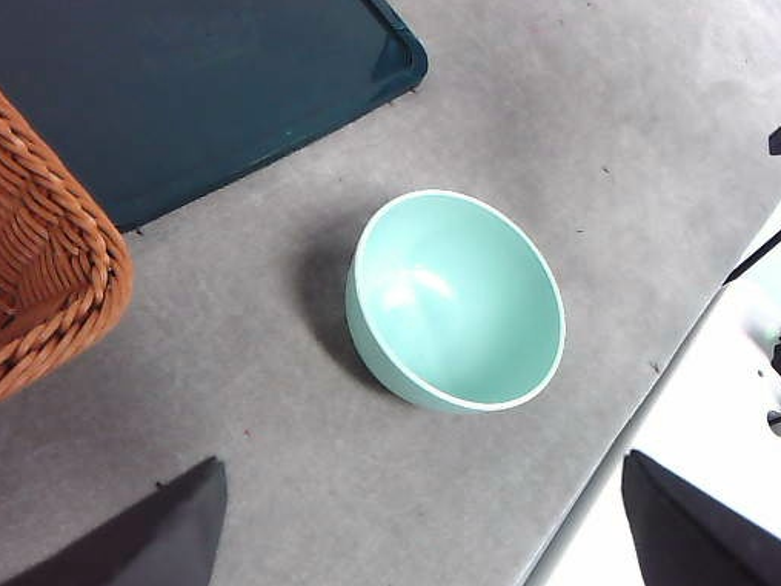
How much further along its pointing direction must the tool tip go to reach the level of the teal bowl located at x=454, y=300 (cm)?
Approximately 28 cm.
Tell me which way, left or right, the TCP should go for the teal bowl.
Right, as far as I can tell.
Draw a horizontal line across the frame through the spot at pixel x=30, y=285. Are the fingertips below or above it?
In the frame, the fingertips are below the spot at pixel x=30, y=285.
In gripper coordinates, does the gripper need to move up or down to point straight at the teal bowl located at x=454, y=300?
Go down.
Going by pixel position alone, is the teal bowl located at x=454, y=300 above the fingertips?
Yes.
